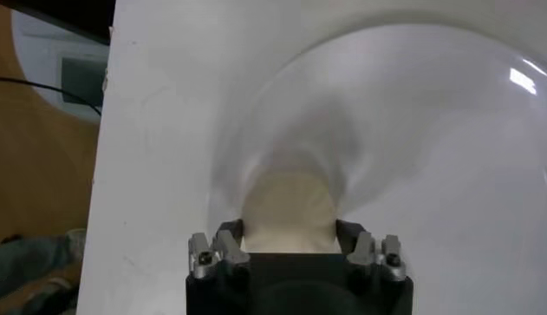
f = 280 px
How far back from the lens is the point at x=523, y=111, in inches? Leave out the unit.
8.6
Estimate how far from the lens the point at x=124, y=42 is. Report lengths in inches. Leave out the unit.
10.1
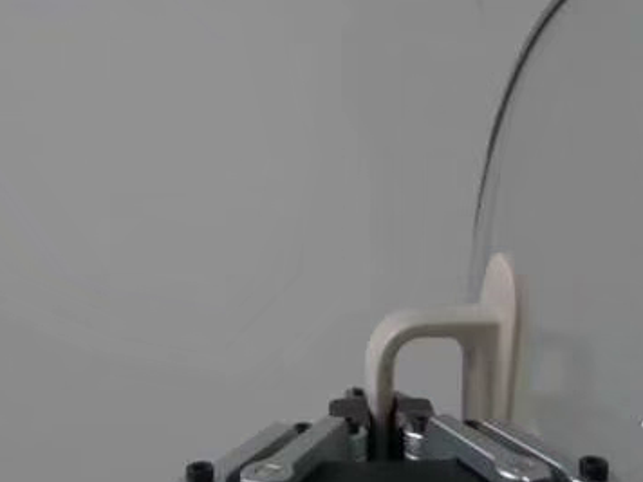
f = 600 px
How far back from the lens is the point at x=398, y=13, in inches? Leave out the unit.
22.4
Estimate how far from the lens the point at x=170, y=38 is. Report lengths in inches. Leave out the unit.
24.6
